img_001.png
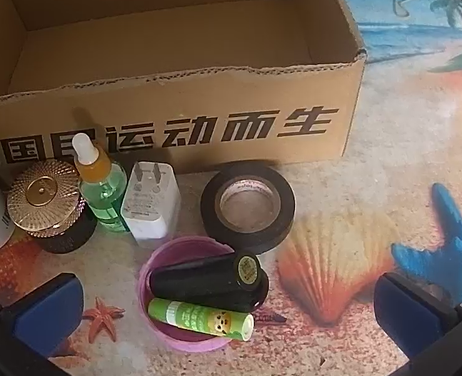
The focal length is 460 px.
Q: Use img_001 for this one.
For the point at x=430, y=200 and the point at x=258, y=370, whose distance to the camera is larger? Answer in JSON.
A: {"answer": "point at x=430, y=200"}
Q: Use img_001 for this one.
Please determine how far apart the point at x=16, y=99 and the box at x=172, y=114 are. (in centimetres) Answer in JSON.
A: {"answer_cm": 9.6}
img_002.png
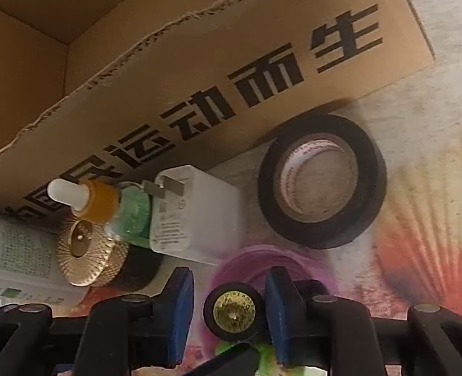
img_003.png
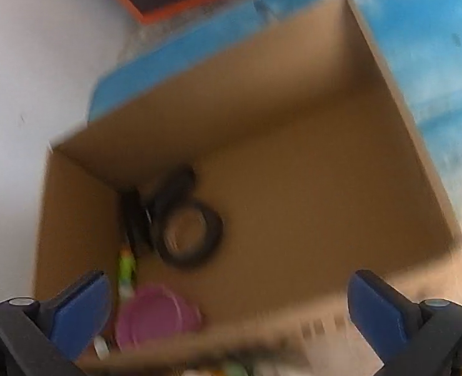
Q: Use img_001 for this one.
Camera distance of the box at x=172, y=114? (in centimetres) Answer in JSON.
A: {"answer_cm": 28.2}
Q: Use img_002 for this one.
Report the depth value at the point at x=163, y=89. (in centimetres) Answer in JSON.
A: {"answer_cm": 19.5}
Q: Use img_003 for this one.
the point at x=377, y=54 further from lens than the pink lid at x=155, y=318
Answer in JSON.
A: {"answer": false}
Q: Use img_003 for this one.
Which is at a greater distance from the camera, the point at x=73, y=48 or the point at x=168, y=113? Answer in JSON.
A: {"answer": "point at x=73, y=48"}
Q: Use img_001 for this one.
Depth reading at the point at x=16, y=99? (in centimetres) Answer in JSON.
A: {"answer_cm": 25.5}
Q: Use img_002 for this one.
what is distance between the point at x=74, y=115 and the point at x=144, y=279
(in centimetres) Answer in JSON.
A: {"answer_cm": 11.8}
